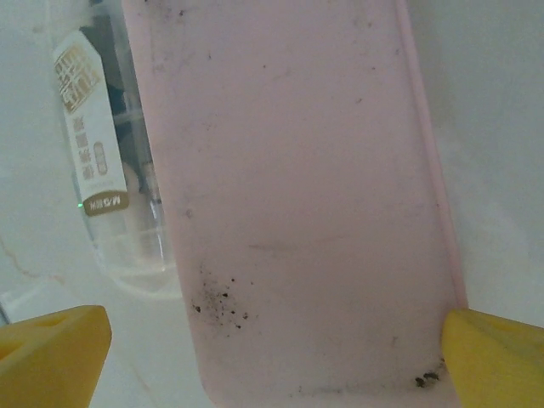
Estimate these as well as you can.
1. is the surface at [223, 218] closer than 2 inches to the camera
no
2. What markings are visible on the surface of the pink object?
The pink surface bears scattered dark specks and smudges.
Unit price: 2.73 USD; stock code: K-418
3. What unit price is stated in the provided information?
The stated unit price is 2.73 USD.
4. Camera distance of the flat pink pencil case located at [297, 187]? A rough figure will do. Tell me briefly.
4 inches.
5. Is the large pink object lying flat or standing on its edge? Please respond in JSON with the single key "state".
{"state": "lying flat"}
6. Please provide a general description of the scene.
A pink, roughly rectangular object rests on a pale surface between two yellow gripper fingers. To its left is a transparent container with a white label and dark contents partly visible inside.
